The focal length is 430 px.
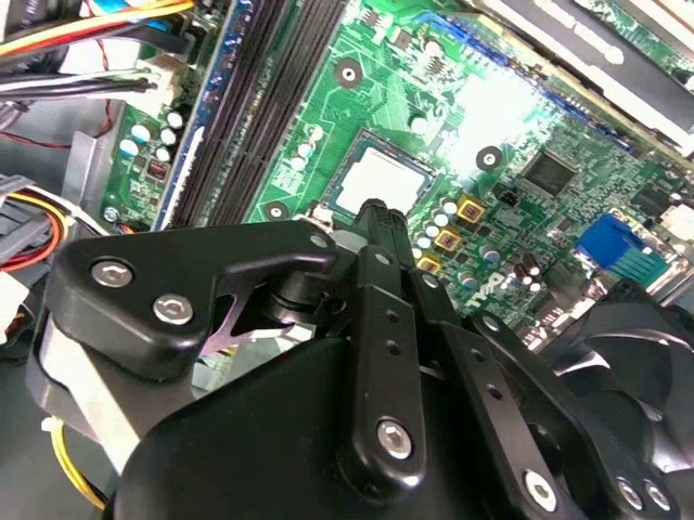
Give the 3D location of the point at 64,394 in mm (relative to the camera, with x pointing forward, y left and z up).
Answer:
(78, 52, -25)

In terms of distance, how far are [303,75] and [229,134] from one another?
0.140ft

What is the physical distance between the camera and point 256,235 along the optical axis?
0.103 m

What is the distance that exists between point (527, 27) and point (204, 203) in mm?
160

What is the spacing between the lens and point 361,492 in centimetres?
6.1

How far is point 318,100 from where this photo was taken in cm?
19.0

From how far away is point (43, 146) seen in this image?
0.216 meters

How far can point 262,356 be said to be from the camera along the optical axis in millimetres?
220

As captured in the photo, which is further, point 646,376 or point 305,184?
point 305,184

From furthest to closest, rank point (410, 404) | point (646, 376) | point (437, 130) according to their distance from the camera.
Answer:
point (437, 130) > point (646, 376) > point (410, 404)

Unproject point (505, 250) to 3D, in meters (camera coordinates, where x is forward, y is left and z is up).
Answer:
(0.228, -0.085, 0.004)

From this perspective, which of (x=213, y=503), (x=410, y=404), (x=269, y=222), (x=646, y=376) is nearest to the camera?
(x=213, y=503)

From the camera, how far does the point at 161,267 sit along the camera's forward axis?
79 millimetres

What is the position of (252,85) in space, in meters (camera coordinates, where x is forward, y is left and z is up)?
(0.183, 0.040, 0.074)

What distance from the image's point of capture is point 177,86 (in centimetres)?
17.7

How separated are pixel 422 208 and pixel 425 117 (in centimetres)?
4.5

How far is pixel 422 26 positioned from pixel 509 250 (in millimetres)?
119

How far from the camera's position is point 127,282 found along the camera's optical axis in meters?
0.072

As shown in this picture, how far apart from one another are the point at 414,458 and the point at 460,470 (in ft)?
0.050

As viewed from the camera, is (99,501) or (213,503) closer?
(213,503)

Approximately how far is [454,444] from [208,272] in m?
0.056

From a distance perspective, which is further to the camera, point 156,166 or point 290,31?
point 156,166

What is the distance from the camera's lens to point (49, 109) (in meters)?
0.207
